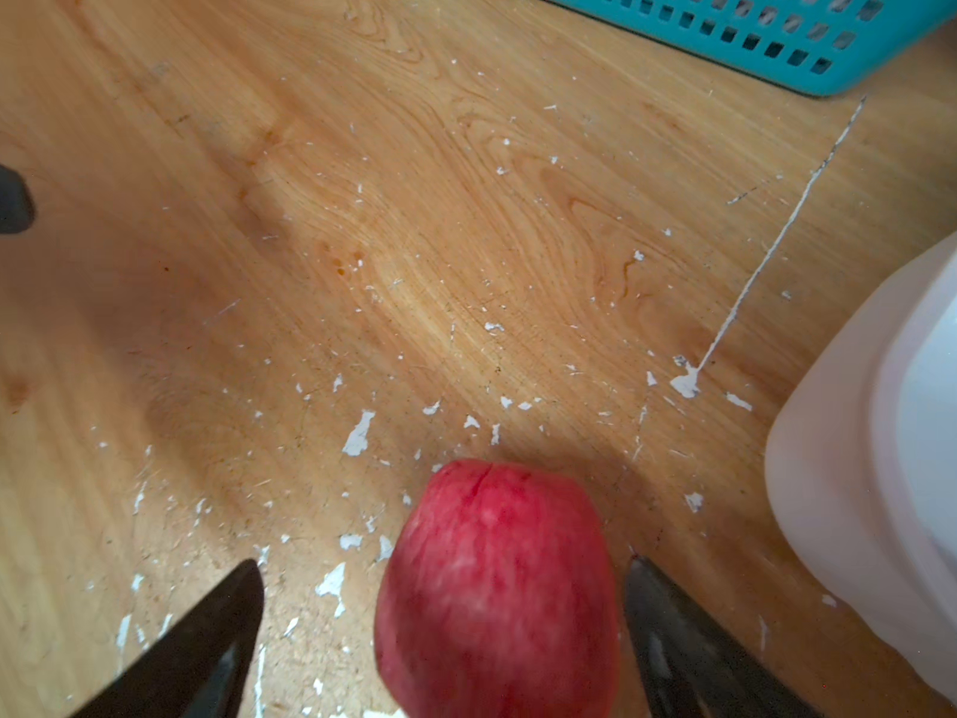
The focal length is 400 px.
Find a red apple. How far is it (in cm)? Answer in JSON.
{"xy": [495, 624], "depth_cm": 9.3}
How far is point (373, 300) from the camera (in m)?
0.19
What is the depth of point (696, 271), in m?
0.18
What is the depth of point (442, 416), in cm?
17.4
